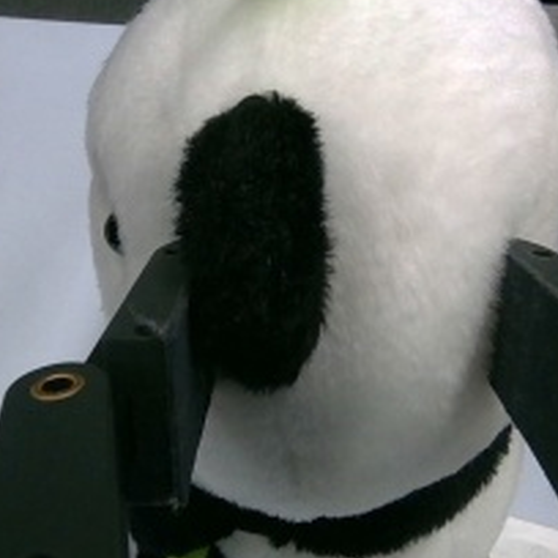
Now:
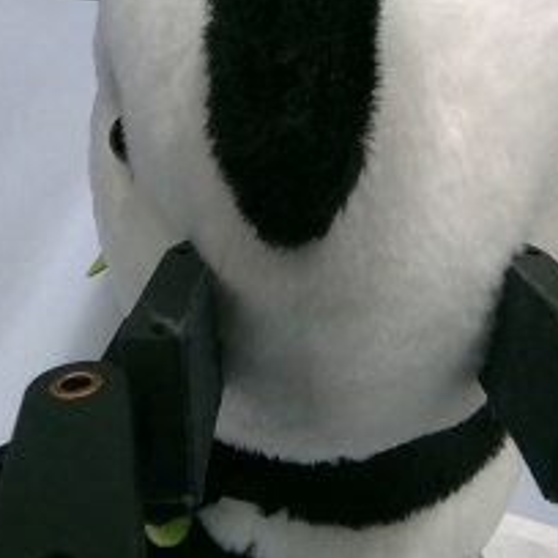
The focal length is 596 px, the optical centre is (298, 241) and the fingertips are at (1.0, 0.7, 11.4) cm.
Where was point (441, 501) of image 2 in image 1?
[437, 530]
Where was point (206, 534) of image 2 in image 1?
out of view
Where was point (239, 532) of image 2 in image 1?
out of view
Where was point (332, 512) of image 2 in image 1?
[335, 543]
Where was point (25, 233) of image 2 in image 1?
[44, 261]
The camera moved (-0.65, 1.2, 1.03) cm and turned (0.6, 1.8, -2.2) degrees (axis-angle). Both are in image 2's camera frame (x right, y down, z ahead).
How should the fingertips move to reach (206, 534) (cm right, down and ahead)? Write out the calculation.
Match in image 1: out of view, so can't triangulate
Estimated depth: about 13.6 cm
Right of the camera = (x - centre x) * depth / focal length = (206 - 298) * 13.6 / 596 = -2.1 cm
Down from the camera = (y - centre y) * depth / focal length = (534 - 241) * 13.6 / 596 = 6.7 cm
From the fingertips = (right, down, depth) - fingertips = (-2.1, 6.7, 13.6) - (1.0, 0.7, 11.4) = (-3.1, 6.0, 2.2) cm
Between the fingers? no
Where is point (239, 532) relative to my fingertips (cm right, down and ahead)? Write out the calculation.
Match in image 1: out of view, so can't triangulate
Estimated depth: about 13.0 cm
Right of the camera = (x - centre x) * depth / focal length = (239 - 298) * 13.0 / 596 = -1.3 cm
Down from the camera = (y - centre y) * depth / focal length = (532 - 241) * 13.0 / 596 = 6.3 cm
From the fingertips = (right, down, depth) - fingertips = (-1.3, 6.3, 13.0) - (1.0, 0.7, 11.4) = (-2.3, 5.6, 1.6) cm
Between the fingers? no
